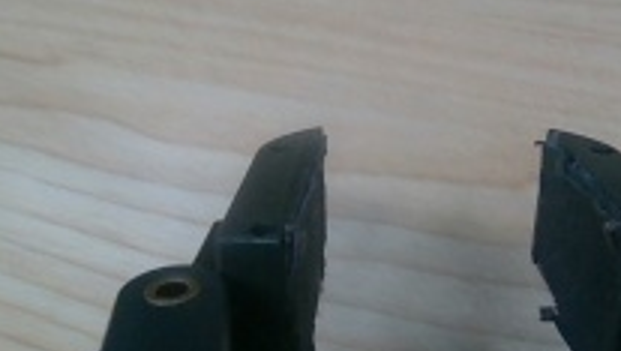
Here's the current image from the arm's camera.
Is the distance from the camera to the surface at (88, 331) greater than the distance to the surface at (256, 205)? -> Yes
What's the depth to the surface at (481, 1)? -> 17.7 centimetres
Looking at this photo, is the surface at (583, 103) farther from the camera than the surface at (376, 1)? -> No
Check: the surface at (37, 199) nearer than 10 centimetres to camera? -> No
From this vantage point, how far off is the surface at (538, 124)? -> 15.1 centimetres
